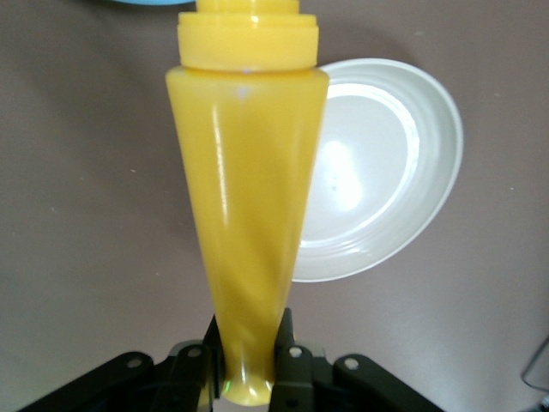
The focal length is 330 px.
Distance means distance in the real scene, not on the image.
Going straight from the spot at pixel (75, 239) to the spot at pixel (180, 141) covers 23.2 centimeters.
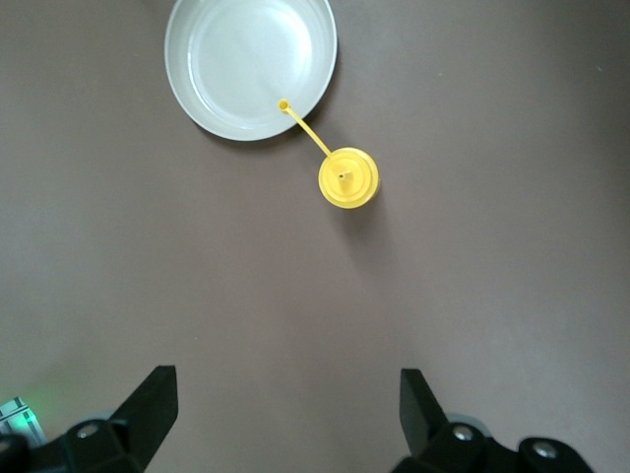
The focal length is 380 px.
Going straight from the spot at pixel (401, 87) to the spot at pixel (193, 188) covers 27.5 centimeters.
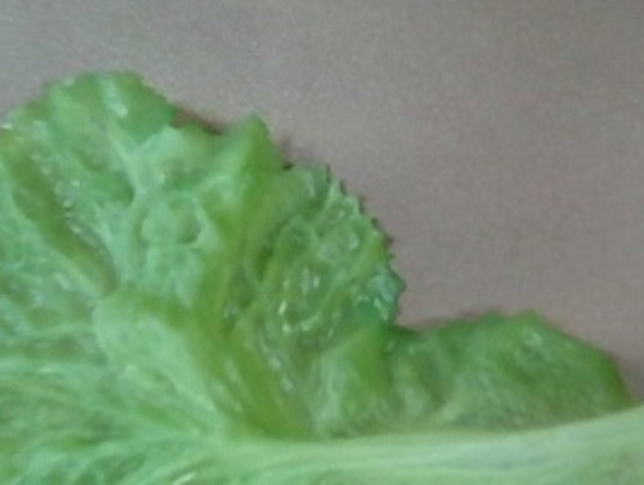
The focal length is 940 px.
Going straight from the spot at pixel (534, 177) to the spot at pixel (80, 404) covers 10.0 centimeters.
